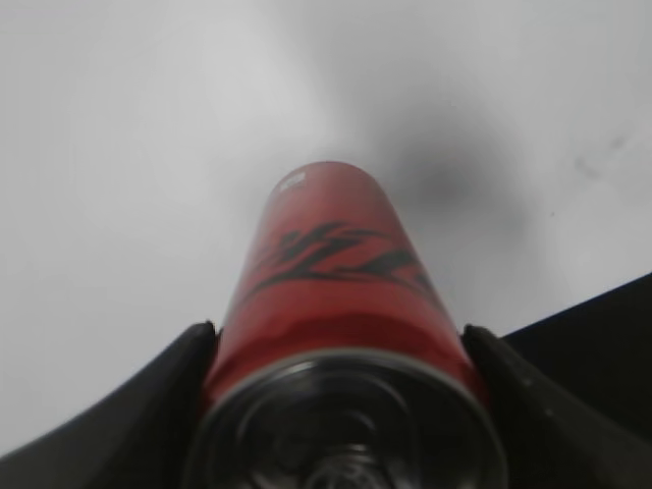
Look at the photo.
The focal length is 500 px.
Which is at less depth: the spot at (x=175, y=435) or the spot at (x=64, y=348)? Answer: spot at (x=175, y=435)
What's the extra depth of the spot at (x=617, y=288) beyond the spot at (x=67, y=45) in m? Number only. Answer: 0.047
Figure out the depth difference between the spot at (x=86, y=381) and the closer spot at (x=147, y=191)
In m, please. Number only. Answer: 0.042
What's the length of the vector from the spot at (x=64, y=348) to the spot at (x=67, y=45) in m? Number only. Answer: 0.169
How far is the spot at (x=17, y=124) from me, looking through this camera in m? Number only. Answer: 0.247
